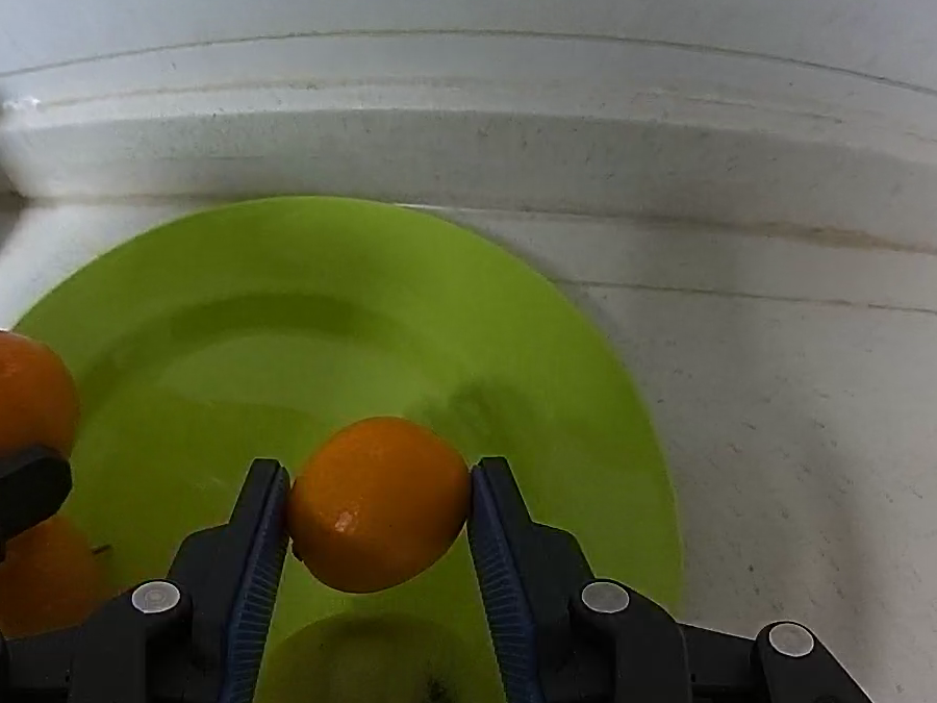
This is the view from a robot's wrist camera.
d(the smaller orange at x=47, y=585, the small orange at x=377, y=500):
9 cm
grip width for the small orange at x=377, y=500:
3 cm
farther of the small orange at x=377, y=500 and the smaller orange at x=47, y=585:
the smaller orange
